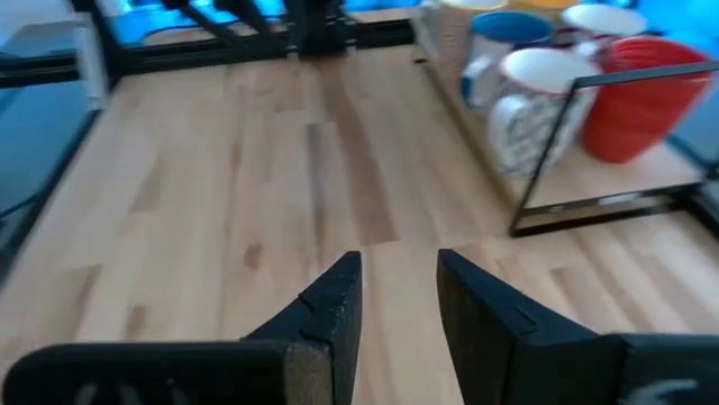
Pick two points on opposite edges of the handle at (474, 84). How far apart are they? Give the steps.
Real span ~ 5.0 cm
Edge pixels: (471, 106), (478, 58)
Span in pixels = sqrt((478 - 471)**2 + (106 - 58)**2) = 49 px
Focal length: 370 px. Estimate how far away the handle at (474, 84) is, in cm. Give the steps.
Distance = focal length * real span / span in pixels = 370 * 5.0 / 49 = 37.8 cm
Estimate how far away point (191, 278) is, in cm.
36.2
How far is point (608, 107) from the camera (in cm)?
34.3
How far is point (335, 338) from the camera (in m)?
0.06
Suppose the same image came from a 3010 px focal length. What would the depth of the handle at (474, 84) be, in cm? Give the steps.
Distance = focal length * real span / span in pixels = 3010 * 5.0 / 49 = 307.1 cm
